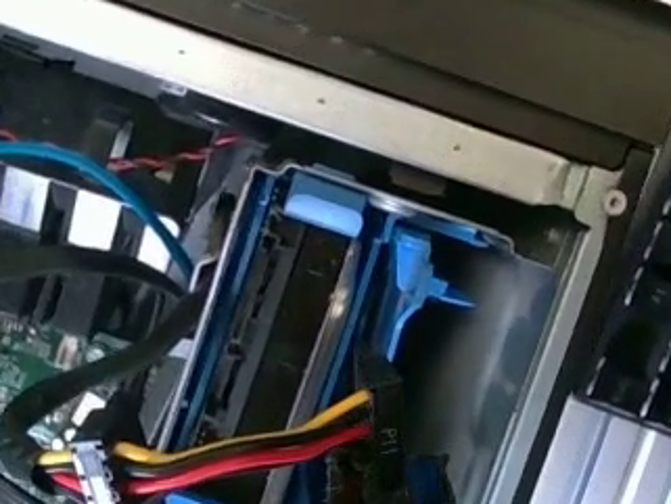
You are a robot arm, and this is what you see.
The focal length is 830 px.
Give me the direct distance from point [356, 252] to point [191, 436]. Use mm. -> I get 55 mm.
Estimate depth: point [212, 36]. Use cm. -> It's roughly 15.6 cm from the lens.
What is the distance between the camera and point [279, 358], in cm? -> I'd estimate 18.3 cm.
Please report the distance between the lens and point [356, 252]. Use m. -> I'd say 0.187 m.
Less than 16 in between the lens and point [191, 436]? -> yes
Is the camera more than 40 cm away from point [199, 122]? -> no
